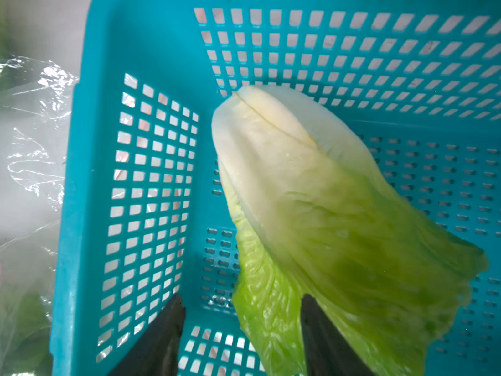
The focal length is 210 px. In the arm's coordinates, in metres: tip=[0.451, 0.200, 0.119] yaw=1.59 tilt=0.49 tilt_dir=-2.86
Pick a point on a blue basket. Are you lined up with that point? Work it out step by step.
Blue basket: at (424, 72)
Spot straight below the gripper: (249, 272)
Error right in the image ≈ 0.107 m
Error up in the image ≈ 0.119 m
Image right, in the arm's axes = (cos(yaw), sin(yaw)) = (cos(1.59), sin(1.59)) = (-0.019, 1.000)
Image up, in the arm's axes = (-sin(yaw), cos(yaw)) = (-1.000, -0.019)
Move = error right * image right + error up * image up = 0.107 * (-0.019, 1.000) + 0.119 * (-1.000, -0.019) = (-0.121, 0.105) m
Goal = tip + move = (0.451, 0.200) + (-0.121, 0.105) = (0.330, 0.305) m
Distance to move = sqrt((-0.121)^2 + 0.105^2) = 0.160 m
Lined up (within 0.02 m)? 0.160 >= 0.02, so no
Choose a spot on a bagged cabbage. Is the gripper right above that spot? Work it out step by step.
Bagged cabbage: at (290, 184)
Spot straight below the gripper: (249, 272)
Error right in the image ≈ 0.024 m
Error up in the image ≈ 0.053 m
Image right, in the arm's axes = (cos(yaw), sin(yaw)) = (cos(1.59), sin(1.59)) = (-0.019, 1.000)
Image up, in the arm's axes = (-sin(yaw), cos(yaw)) = (-1.000, -0.019)
Move = error right * image right + error up * image up = 0.024 * (-0.019, 1.000) + 0.053 * (-1.000, -0.019) = (-0.053, 0.023) m
Goal = tip + move = (0.451, 0.200) + (-0.053, 0.023) = (0.398, 0.223) m
Distance to move = sqrt((-0.053)^2 + 0.023^2) = 0.058 m
Lined up (within 0.02 m)? 0.058 >= 0.02, so no
